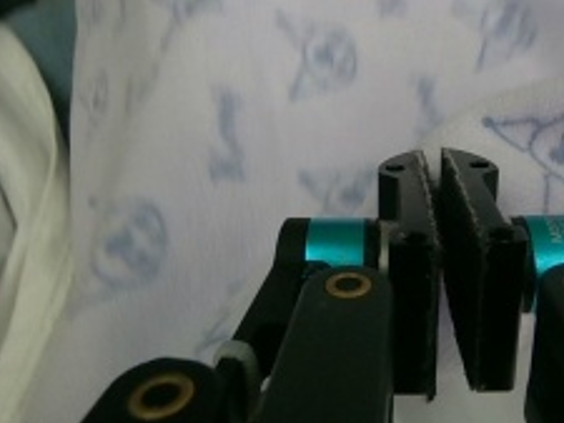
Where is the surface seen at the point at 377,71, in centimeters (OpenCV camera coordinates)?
(3.0, -4.4, 16.5)

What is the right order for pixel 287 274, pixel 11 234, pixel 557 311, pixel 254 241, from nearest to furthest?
pixel 557 311, pixel 287 274, pixel 254 241, pixel 11 234

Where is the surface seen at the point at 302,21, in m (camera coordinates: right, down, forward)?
(0.007, -0.062, 0.175)

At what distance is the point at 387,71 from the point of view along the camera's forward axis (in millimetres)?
165

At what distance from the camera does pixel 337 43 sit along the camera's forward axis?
6.71 inches

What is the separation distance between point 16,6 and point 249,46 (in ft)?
3.520

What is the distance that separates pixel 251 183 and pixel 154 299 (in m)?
0.039

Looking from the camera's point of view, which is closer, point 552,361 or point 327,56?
point 552,361

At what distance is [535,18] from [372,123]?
6.4 centimetres

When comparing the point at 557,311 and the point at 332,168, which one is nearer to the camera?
the point at 557,311

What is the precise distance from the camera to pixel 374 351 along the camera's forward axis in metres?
0.061

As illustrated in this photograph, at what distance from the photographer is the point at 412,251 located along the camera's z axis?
0.268ft

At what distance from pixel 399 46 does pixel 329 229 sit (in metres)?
0.099

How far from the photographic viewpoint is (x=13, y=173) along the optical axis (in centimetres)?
25.9

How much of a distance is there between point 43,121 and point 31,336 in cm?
10.5

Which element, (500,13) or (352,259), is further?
(500,13)

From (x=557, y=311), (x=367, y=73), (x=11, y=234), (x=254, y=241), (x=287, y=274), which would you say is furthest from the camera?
(x=11, y=234)

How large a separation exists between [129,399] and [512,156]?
11.1cm

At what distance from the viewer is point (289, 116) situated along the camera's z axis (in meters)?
0.164

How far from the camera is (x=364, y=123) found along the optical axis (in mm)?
159

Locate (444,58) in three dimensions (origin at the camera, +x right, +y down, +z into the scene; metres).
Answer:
(0.051, -0.048, 0.162)

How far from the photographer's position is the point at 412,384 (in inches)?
3.34

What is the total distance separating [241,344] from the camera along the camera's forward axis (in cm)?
7.1
